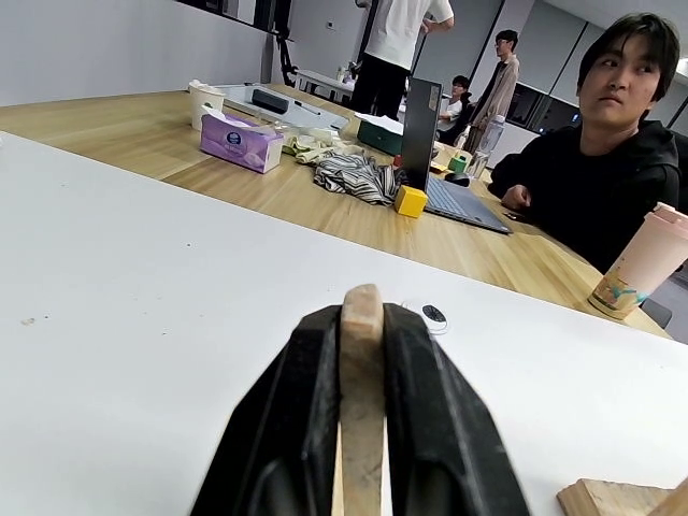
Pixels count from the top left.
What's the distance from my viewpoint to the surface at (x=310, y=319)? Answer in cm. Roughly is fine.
Around 9 cm.
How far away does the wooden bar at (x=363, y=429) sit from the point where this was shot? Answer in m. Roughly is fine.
Depth: 0.09 m.
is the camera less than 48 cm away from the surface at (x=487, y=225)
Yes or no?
no
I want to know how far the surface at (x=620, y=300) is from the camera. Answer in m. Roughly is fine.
That's 0.53 m.
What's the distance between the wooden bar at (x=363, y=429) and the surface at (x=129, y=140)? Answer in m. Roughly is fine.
approx 0.61 m
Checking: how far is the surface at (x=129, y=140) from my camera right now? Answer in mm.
It's about 509 mm away.
